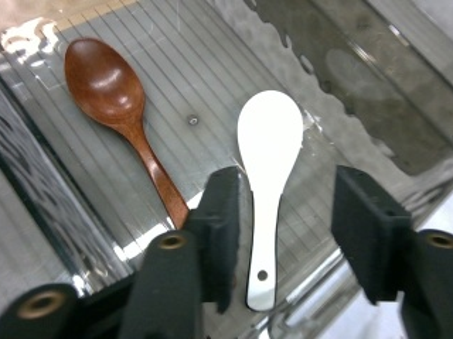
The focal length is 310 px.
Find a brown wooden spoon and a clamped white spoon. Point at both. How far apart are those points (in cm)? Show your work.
Brown wooden spoon: at (104, 84), depth ≈ 18.5 cm
Clamped white spoon: at (271, 125), depth ≈ 20.2 cm
Offset across the image ≈ 10.4 cm
Depth offset = 20.2 − 18.5 = 1.7 cm
Total distance = √(offset across the image² + depth offset²) = √(10.4² + 1.7²) = 10.5 cm
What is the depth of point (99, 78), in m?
0.184
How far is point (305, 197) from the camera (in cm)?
21.0
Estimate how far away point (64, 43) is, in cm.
21.4
